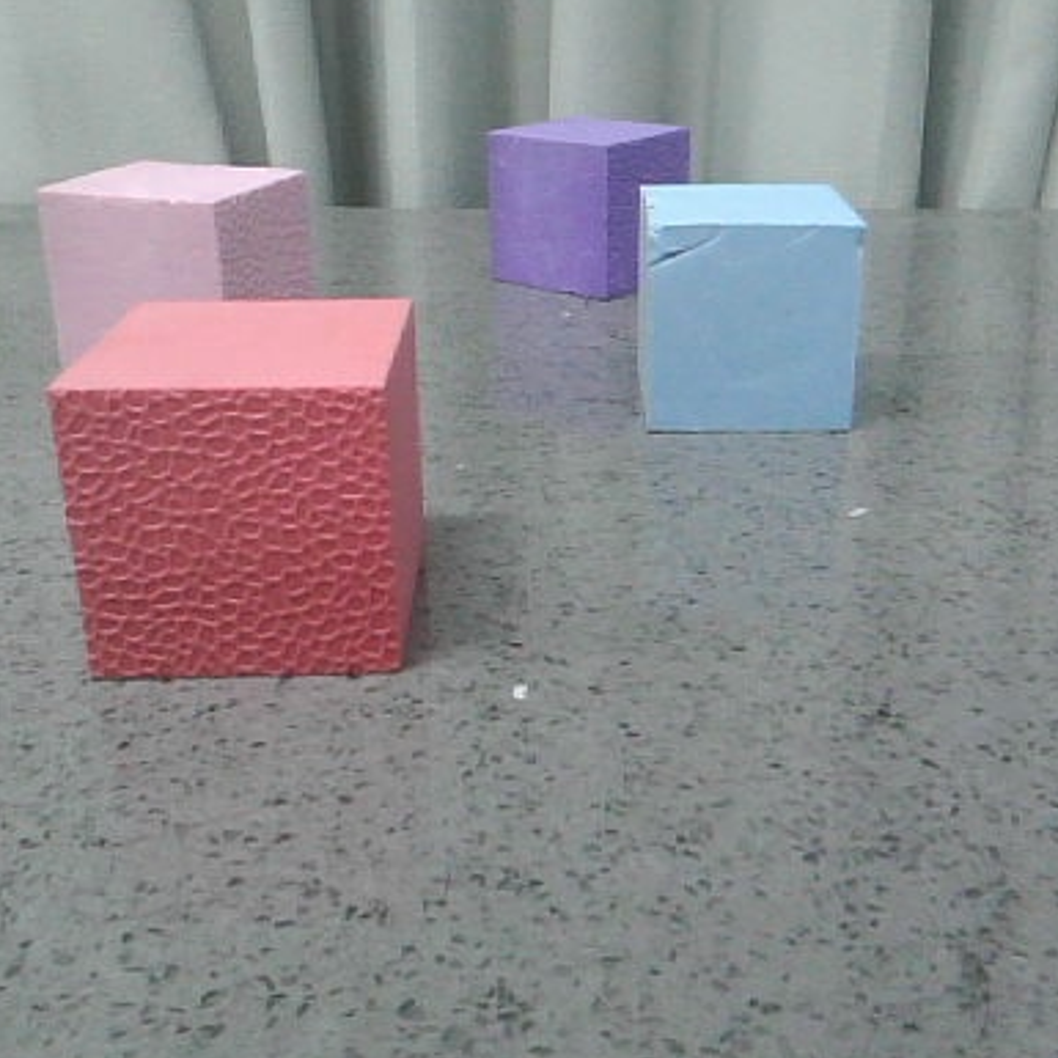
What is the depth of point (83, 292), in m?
0.426
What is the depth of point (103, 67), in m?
0.671
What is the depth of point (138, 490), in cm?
24.9
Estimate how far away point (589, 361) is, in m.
0.542
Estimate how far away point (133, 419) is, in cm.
24.4
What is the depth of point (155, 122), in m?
0.681
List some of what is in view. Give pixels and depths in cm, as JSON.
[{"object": "red textured foam cube", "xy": [237, 479], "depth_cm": 24.9}, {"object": "grey curtain backdrop", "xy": [982, 48], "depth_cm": 68.6}, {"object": "dark purple foam cube", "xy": [561, 196], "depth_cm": 52.3}]
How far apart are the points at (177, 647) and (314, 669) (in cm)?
2.7
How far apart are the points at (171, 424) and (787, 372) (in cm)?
19.4
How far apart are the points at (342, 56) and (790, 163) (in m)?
0.272
